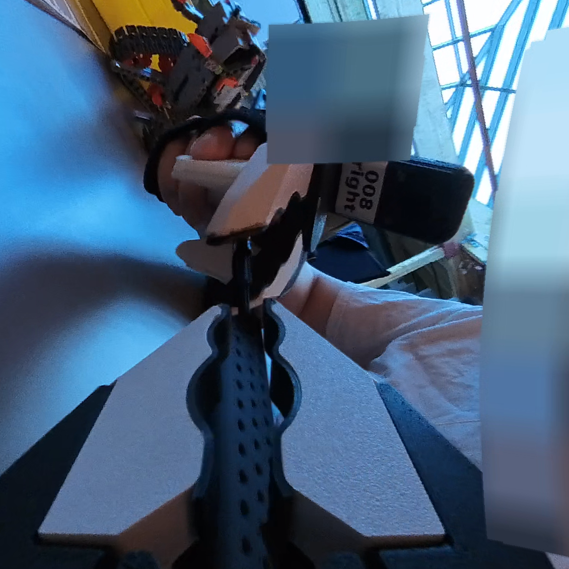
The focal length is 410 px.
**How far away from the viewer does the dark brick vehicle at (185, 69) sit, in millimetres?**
The camera is 483 mm from the dark brick vehicle at (185, 69).

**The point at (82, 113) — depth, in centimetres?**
33.8 cm from the camera.

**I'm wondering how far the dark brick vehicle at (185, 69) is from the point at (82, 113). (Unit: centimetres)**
Approximately 18.2 cm.

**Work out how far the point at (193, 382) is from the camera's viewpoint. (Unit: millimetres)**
I'd say 91 mm.

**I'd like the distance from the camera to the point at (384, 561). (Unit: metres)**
0.056 m or so.

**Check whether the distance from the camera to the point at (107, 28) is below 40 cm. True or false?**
False.

